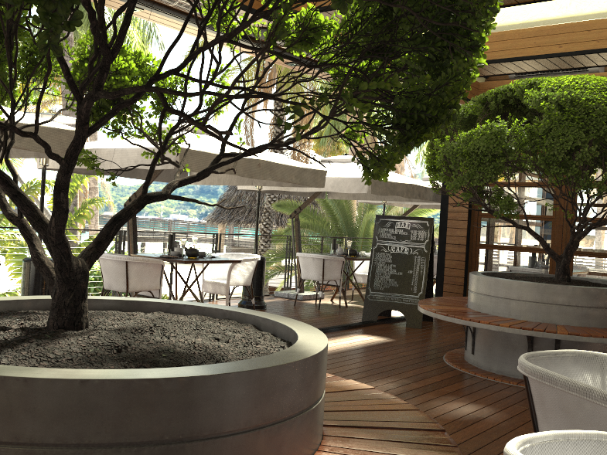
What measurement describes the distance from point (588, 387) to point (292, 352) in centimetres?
104

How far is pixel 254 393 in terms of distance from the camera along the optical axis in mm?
1879

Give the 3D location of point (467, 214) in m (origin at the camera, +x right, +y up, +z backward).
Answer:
(2.36, 0.19, -9.97)

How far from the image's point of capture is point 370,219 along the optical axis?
15.4 meters

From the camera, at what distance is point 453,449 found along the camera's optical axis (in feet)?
7.69

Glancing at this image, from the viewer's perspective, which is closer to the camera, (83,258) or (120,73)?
(83,258)

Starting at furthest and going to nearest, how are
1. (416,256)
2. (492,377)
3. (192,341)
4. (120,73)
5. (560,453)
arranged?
(416,256) > (492,377) > (120,73) > (192,341) > (560,453)

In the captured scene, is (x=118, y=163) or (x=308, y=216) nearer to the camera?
(x=118, y=163)

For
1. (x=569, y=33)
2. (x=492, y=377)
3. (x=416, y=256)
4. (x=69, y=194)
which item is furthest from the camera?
(x=69, y=194)

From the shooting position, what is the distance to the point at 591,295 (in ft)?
18.9

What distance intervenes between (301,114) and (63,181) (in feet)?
3.11

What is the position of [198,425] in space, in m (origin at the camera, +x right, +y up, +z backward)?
(-0.27, -0.51, -1.76)

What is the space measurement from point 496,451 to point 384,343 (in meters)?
3.37

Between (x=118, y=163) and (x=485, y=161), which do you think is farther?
(x=118, y=163)

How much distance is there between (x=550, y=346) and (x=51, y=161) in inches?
214

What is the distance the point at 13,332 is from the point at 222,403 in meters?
0.84

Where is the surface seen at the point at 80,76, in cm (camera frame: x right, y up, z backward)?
(-113, 76, -341)

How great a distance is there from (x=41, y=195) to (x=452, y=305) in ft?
13.9

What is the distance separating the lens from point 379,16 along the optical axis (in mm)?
2510

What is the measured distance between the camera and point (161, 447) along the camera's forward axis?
1.72 m

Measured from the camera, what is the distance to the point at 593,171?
721cm

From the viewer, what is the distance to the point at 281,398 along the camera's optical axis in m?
1.97

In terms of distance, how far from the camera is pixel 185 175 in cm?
959
